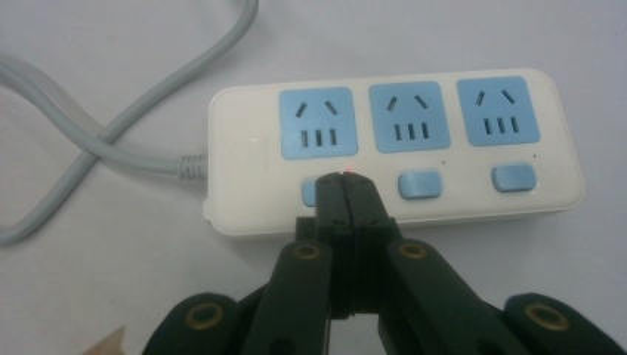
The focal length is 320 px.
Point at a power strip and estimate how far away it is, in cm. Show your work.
Position in the image: (456, 136)
Endpoints: (209, 162), (569, 141)
Size in pixels = √((569 − 209)² + (162 − 141)²) = 361 px
Real size ≈ 16.4 cm
Distance from the camera = focal length × real size ÷ size in pixels = 320 × 16.4 ÷ 361 = 14.5 cm
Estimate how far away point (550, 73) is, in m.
0.19
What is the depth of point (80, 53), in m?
0.19
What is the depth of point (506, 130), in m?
0.15
